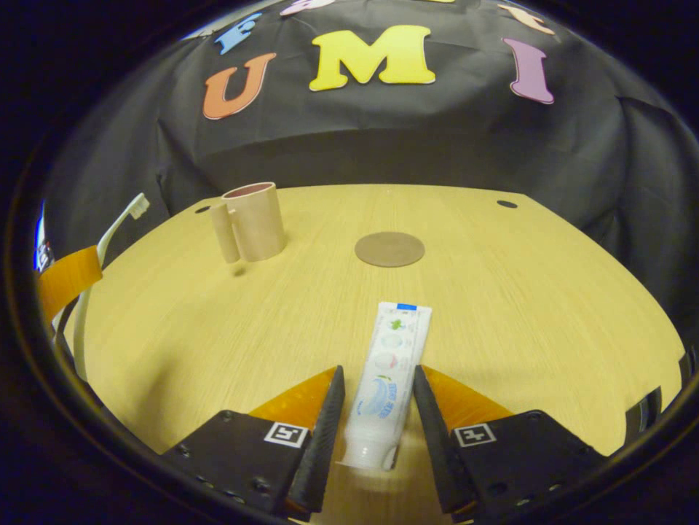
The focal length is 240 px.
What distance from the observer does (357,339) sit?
0.189m

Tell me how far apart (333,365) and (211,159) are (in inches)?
34.79

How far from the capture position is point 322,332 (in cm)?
20.0

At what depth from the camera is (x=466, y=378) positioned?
140mm

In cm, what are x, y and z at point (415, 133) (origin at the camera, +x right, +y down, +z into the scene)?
(16.5, -40.2, 52.9)

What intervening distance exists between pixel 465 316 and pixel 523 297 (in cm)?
8.4

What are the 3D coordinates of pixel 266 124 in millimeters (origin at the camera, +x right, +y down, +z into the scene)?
(-285, -491, 581)

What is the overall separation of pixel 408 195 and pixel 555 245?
36.3 centimetres

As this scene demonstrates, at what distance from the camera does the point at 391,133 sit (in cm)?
54.3

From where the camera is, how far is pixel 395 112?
50.1 cm

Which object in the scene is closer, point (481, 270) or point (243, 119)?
point (481, 270)

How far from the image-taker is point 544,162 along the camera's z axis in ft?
1.460

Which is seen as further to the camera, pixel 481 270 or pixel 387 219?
pixel 387 219

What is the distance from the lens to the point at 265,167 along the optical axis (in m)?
0.668

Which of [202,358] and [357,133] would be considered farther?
[357,133]

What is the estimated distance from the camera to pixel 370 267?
0.282 metres

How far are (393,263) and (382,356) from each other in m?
0.153

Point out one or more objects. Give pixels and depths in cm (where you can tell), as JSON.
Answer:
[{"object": "toothbrush", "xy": [105, 240]}, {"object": "cup", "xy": [254, 220], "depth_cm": 28.5}, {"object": "wooden table", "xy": [533, 305], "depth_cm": 19.0}, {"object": "toothpaste tube", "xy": [389, 365], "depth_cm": 15.0}]
